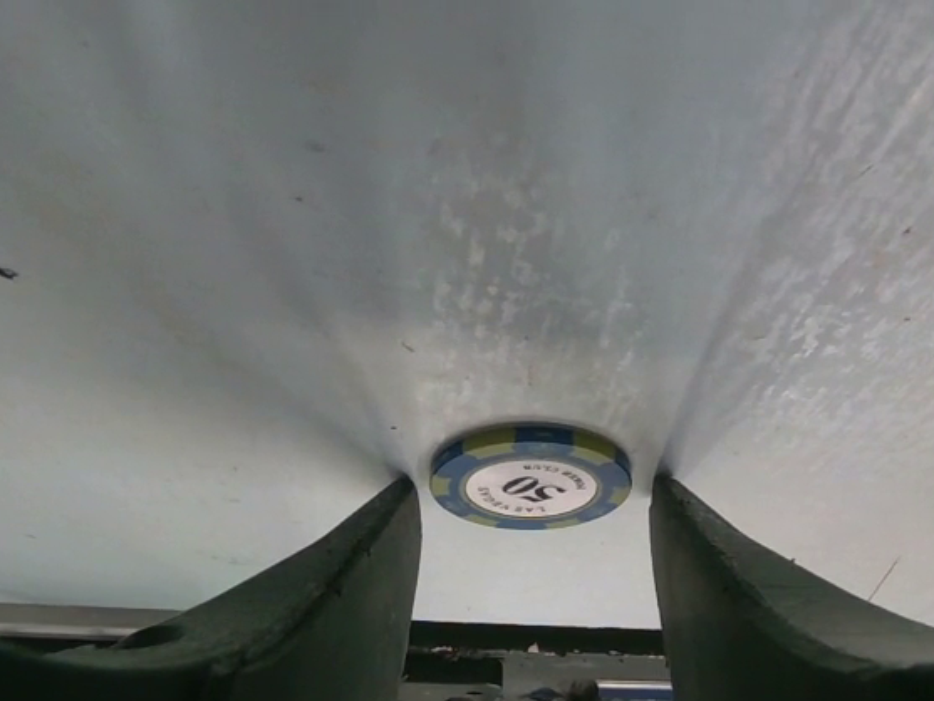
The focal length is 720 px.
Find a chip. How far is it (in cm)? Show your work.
Position in the image: (524, 477)
Opposite edges: (431, 477), (629, 477)
Span in pixels = 629 - 431 = 198 px
Real span ~ 3.8 cm
Depth = focal length * real span / span in pixels = 720 * 3.8 / 198 = 13.8 cm
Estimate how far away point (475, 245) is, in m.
0.091
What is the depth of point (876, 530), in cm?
17.3
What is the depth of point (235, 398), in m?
0.120
